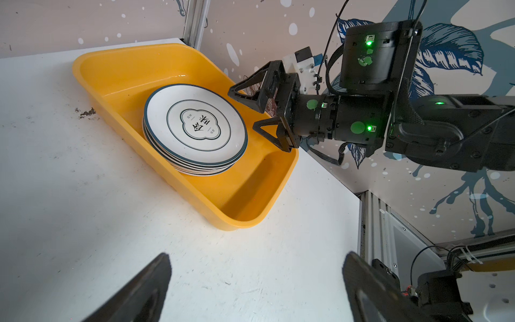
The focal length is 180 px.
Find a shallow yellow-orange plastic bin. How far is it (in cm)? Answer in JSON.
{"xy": [120, 75], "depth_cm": 32.5}
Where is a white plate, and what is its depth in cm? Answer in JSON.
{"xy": [195, 125], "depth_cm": 33.1}
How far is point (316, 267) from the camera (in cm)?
34.1
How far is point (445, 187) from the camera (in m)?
0.469
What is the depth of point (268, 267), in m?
0.300
